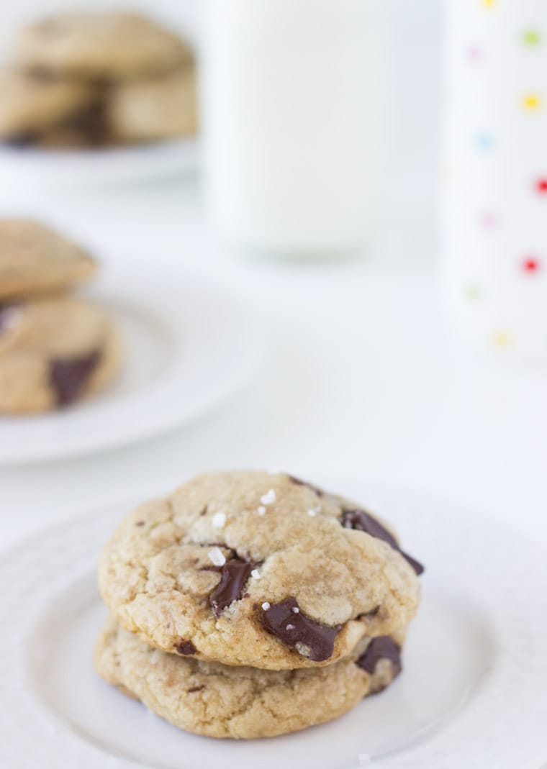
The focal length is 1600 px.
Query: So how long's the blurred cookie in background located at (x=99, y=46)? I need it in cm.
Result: 8.4 centimetres
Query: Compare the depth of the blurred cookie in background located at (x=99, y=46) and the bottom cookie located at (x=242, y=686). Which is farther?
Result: the blurred cookie in background
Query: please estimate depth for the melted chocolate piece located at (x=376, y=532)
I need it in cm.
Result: 35.3 centimetres
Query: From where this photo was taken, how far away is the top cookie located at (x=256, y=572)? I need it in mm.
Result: 335 millimetres
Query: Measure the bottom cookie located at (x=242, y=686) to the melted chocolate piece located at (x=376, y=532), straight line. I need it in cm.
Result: 4.5 centimetres
